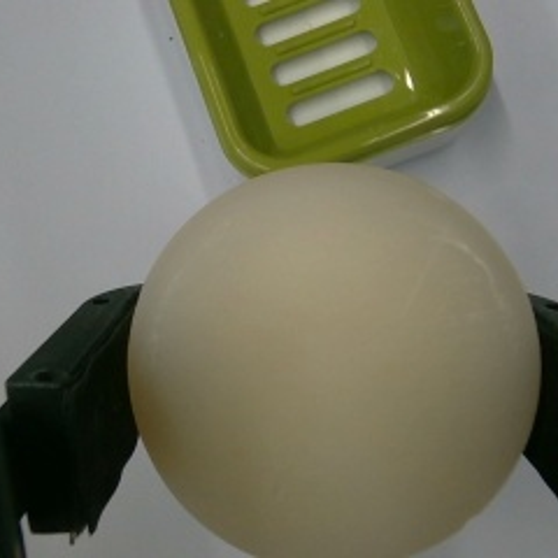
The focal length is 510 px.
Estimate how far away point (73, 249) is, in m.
0.204
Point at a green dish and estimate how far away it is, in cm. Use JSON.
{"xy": [401, 52], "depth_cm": 19.0}
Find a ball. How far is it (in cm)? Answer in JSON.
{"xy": [335, 347], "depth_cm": 7.1}
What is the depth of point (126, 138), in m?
0.207
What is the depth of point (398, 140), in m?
0.162
